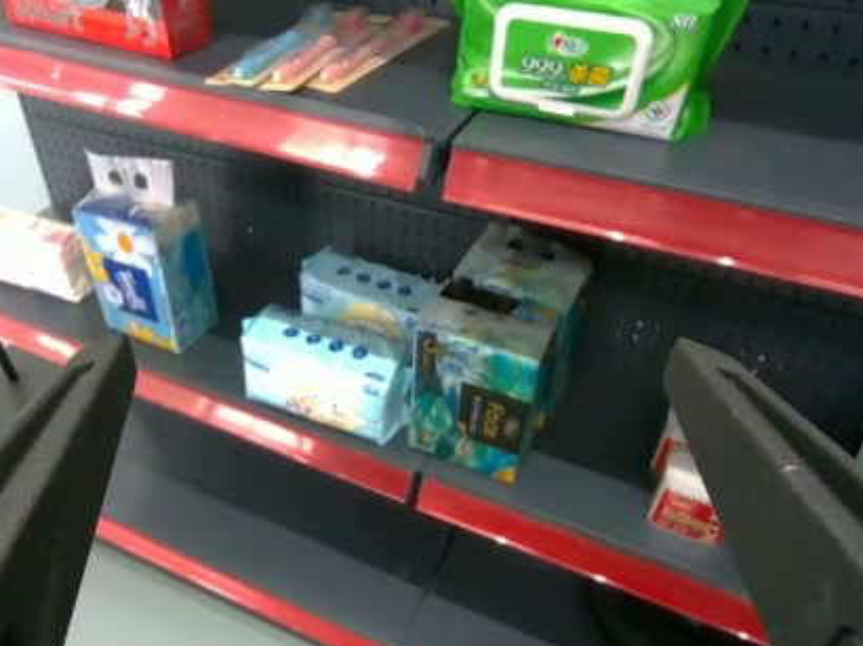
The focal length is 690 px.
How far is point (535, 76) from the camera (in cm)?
53.5
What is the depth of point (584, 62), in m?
0.513
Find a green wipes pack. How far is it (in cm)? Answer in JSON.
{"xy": [579, 62], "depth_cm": 51.5}
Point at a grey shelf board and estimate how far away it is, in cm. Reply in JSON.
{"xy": [506, 630], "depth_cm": 104.3}
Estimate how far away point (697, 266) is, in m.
0.788
